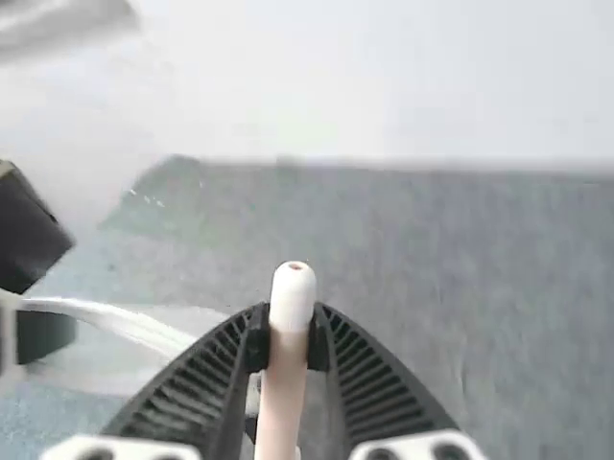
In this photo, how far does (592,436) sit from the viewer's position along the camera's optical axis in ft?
0.960

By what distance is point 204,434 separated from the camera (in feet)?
0.265

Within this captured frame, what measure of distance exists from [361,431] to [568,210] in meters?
0.435

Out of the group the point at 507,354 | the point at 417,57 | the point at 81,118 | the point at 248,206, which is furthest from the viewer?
the point at 81,118

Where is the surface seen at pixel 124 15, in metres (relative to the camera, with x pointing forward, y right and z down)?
(0.612, -0.270, -0.303)

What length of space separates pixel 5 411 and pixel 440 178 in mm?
583

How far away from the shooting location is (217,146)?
723 mm

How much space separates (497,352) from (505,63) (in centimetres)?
27.8

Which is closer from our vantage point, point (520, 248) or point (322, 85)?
point (520, 248)

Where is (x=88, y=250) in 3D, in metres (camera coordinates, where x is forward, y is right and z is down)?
(0.695, -0.363, 0.032)

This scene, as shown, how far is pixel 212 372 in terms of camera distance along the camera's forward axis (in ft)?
0.323

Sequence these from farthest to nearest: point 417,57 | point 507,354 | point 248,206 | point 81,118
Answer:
1. point 81,118
2. point 248,206
3. point 417,57
4. point 507,354

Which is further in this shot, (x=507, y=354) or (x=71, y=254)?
(x=71, y=254)

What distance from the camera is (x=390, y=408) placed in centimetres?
8.9

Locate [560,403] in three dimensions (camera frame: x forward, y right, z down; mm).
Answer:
(314, 178, 126)

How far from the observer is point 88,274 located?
64.5 cm

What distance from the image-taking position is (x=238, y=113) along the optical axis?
0.650 metres

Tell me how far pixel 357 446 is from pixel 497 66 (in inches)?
17.56

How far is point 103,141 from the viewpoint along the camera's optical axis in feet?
2.870

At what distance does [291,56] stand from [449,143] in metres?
0.222

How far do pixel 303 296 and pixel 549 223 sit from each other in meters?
0.389

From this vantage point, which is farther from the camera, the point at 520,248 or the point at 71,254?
the point at 71,254

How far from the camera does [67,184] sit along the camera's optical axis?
108.9cm
